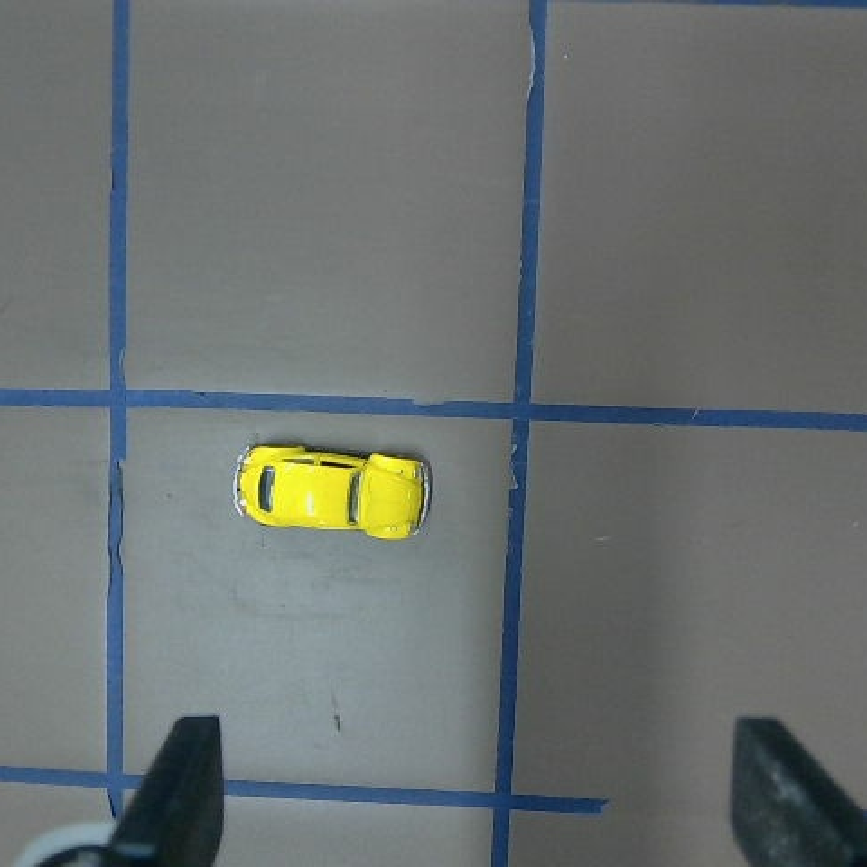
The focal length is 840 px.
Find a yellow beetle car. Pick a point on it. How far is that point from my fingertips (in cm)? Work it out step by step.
Where the fingertips would meet: pixel (470, 737), depth ≈ 16.0 cm
Yellow beetle car: pixel (289, 486), depth ≈ 46.5 cm
Ahead = object depth - fingertip depth = 46.5 - 16.0 = 30.5 cm
Right of the fingertips ≈ -7.7 cm
Down from the fingertips ≈ -3.0 cm
Total distance = √(ahead² + right² + down²) = √(30.5² + (-7.7)² + (-3.0)²) = 31.6 cm
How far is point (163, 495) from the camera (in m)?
0.507
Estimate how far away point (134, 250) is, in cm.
49.6
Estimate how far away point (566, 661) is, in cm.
50.5
